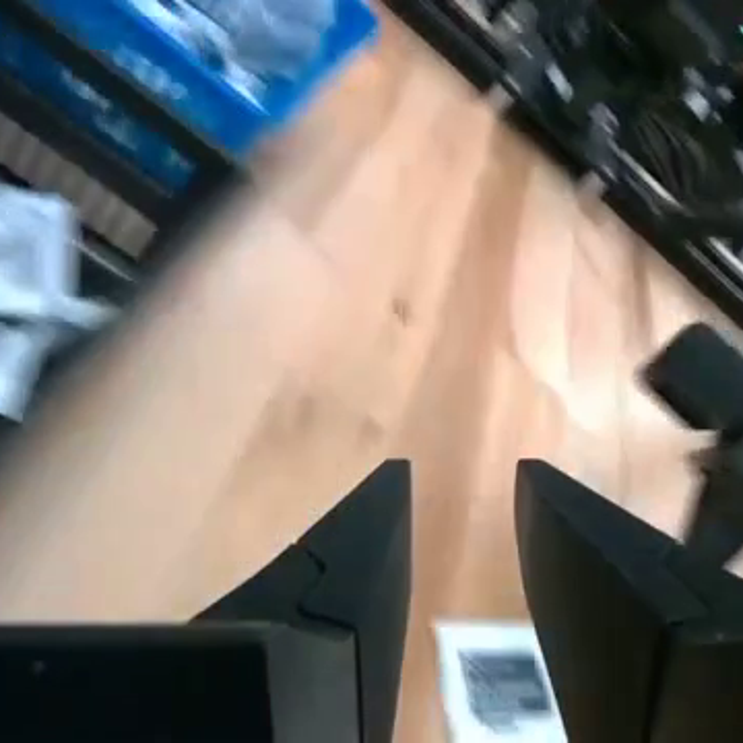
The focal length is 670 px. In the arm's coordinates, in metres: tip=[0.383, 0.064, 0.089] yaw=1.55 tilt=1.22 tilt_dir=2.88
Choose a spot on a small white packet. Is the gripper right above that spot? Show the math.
Small white packet: at (500, 708)
Going straight down, the gripper lands at: (230, 689)
Offset right in the image ≈ 0.093 m
Offset up in the image ≈ 0.015 m (as if seen from straight overhead; perspective puts the point's pixel below the landing spot)
Image right, in the arm's axes = (cos(yaw), sin(yaw)) = (cos(1.55), sin(1.55)) = (0.021, 1.000)
Image up, in the arm's axes = (-sin(yaw), cos(yaw)) = (-1.000, 0.021)
Move = offset right × image right + offset up × image up = 0.093 × (0.021, 1.000) + 0.015 × (-1.000, 0.021) = (-0.013, 0.093) m
New position = tip + move = (0.383, 0.064) + (-0.013, 0.093) = (0.370, 0.157) m
Distance to move = √((-0.013)² + 0.093²) = 0.094 m
Lined up (within 0.02 m)? 0.094 ≥ 0.02, so no
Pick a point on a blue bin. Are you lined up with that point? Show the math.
Blue bin: at (234, 120)
Going straight down, the gripper lands at: (230, 689)
Offset right in the image ≈ -0.055 m
Offset up in the image ≈ 0.150 m
Image right, in the arm's axes = (cos(yaw), sin(yaw)) = (cos(1.55), sin(1.55)) = (0.021, 1.000)
Image up, in the arm's axes = (-sin(yaw), cos(yaw)) = (-1.000, 0.021)
Move = offset right × image right + offset up × image up = -0.055 × (0.021, 1.000) + 0.150 × (-1.000, 0.021) = (-0.151, -0.052) m
New position = tip + move = (0.383, 0.064) + (-0.151, -0.052) = (0.232, 0.012) m
Distance to move = √((-0.151)² + (-0.052)²) = 0.160 m
Lined up (within 0.02 m)? 0.160 ≥ 0.02, so no
